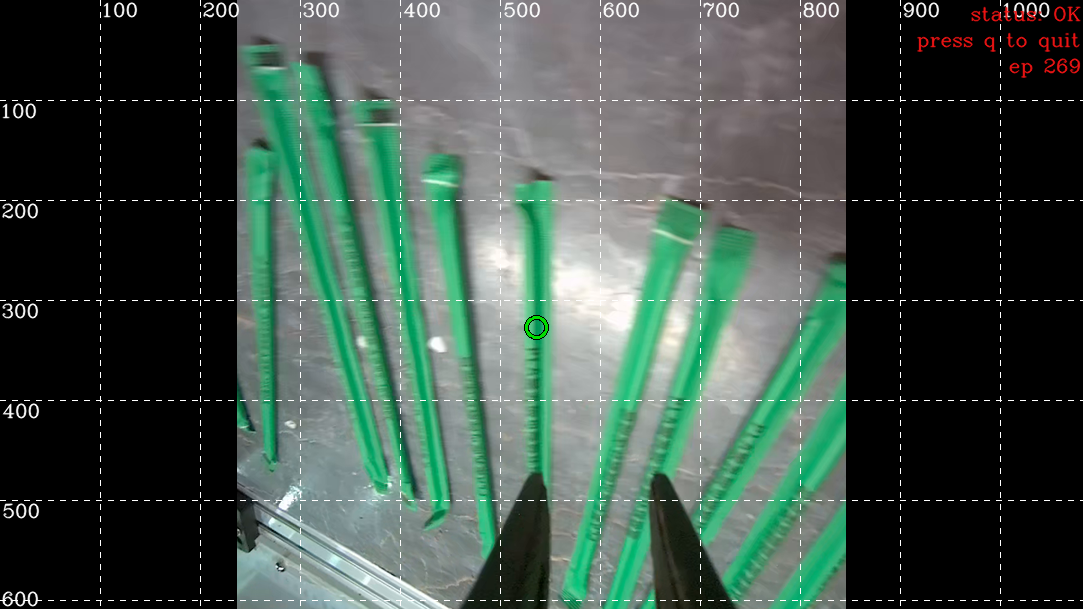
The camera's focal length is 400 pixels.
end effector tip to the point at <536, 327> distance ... 8.5cm
